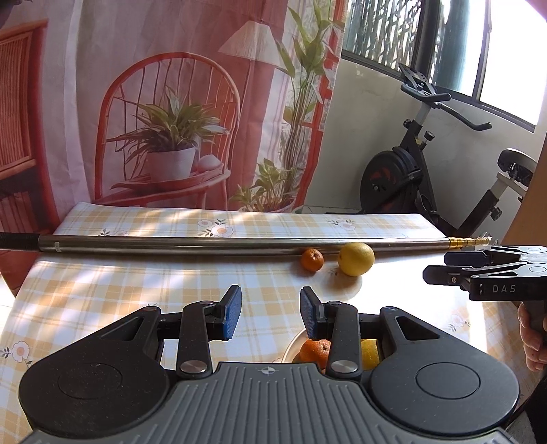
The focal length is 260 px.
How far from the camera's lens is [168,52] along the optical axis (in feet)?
1.41

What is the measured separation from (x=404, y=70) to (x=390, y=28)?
566mm

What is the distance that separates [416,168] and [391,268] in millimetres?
920

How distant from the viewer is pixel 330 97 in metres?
0.95

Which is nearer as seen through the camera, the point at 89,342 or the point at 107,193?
the point at 89,342

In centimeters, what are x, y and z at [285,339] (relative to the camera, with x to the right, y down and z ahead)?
(2.0, 12.5, 27.7)

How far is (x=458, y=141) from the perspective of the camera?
1.06 m

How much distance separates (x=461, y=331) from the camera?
0.30 metres

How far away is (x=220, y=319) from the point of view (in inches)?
3.90

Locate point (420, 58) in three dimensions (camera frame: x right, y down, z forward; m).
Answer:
(1.068, -1.214, 1.243)

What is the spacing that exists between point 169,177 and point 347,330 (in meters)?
0.63

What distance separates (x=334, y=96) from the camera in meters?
1.28

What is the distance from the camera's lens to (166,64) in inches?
17.59

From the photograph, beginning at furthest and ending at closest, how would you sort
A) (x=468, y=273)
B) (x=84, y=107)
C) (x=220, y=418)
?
(x=84, y=107), (x=468, y=273), (x=220, y=418)

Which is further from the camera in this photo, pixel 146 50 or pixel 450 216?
pixel 450 216

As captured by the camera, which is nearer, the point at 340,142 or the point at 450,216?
the point at 450,216

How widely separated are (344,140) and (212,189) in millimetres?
1025

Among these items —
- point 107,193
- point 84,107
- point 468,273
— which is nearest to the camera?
point 468,273

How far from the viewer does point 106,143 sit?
450 mm

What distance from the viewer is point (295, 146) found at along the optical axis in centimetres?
94.5

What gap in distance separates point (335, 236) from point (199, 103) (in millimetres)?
455

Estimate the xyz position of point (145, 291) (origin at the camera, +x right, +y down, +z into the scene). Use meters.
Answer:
(-0.158, 0.077, 0.297)

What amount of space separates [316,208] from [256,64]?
1.14 metres
